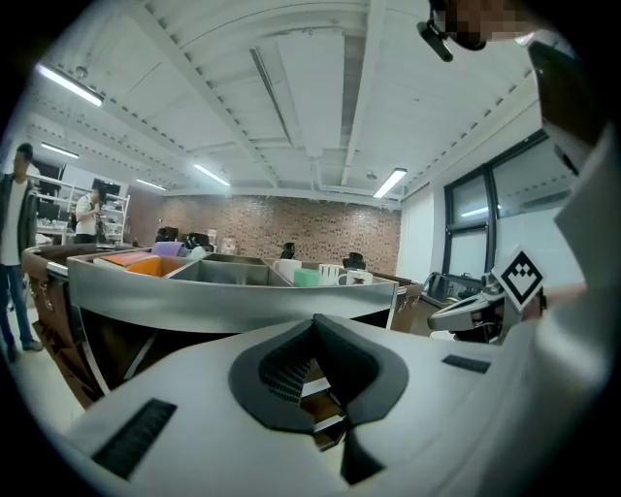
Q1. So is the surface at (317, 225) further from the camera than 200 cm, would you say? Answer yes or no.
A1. Yes

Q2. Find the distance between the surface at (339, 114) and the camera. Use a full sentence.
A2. The depth of the surface at (339, 114) is 125 cm.

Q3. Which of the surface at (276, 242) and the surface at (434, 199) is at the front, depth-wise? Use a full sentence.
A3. Depth-wise, of the surface at (276, 242) and the surface at (434, 199), the nearer is the surface at (434, 199).

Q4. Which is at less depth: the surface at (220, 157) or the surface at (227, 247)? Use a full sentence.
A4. Of the surface at (220, 157) and the surface at (227, 247), the camera is closer to the surface at (220, 157).

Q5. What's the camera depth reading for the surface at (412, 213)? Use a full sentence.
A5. The range from the camera to the surface at (412, 213) is 307 cm.

